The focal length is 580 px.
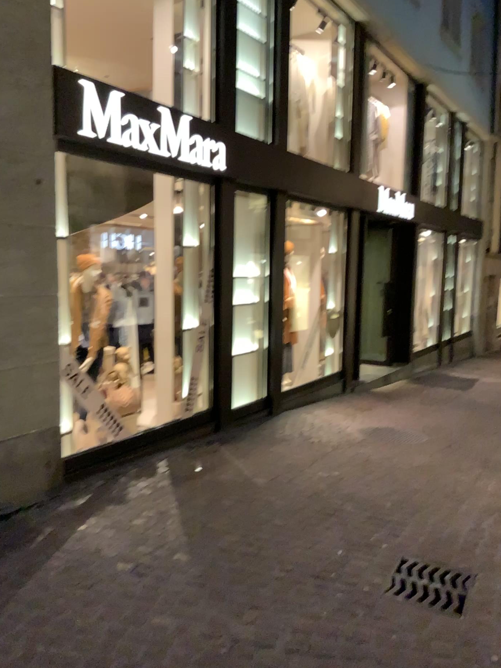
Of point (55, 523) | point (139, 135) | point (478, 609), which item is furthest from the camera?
point (139, 135)

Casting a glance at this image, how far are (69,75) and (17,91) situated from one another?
1.46 ft

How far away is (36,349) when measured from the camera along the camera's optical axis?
12.2 feet

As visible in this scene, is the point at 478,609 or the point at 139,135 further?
the point at 139,135

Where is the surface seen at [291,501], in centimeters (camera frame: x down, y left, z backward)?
(114, -28, -393)

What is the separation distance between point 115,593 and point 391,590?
1.32 m

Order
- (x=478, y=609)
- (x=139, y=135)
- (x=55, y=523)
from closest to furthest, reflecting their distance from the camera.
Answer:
(x=478, y=609) < (x=55, y=523) < (x=139, y=135)

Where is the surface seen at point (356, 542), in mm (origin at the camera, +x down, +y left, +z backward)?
(1204, -613, -3349)

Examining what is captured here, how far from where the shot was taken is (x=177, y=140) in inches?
188

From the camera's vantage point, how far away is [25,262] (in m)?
3.59

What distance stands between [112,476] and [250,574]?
5.47ft

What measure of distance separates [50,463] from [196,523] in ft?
3.66

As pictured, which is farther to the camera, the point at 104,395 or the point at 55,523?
the point at 104,395

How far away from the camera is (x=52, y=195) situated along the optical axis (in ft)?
12.3

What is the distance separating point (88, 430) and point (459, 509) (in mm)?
2746

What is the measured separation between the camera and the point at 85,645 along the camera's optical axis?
227 cm

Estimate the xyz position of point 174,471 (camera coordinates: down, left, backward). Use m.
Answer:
(1.05, 0.58, -4.41)

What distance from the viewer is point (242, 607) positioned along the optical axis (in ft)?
8.50

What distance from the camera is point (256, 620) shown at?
249cm

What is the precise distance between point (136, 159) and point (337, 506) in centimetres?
293

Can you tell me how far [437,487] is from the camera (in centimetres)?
430

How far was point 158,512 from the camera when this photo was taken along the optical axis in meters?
3.62
